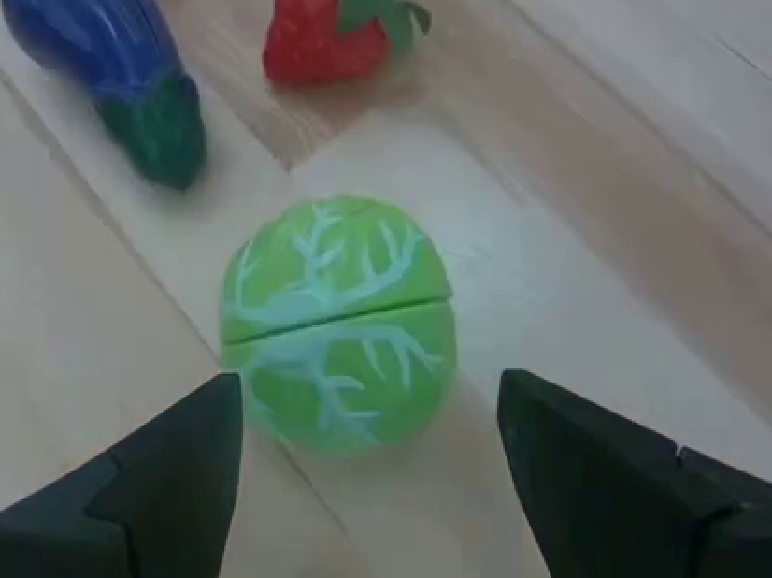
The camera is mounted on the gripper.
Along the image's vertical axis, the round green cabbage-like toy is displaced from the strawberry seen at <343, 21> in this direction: down.
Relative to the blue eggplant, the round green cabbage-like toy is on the right in the image.
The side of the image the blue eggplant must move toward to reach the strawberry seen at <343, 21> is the right.
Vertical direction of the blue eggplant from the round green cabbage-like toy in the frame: up
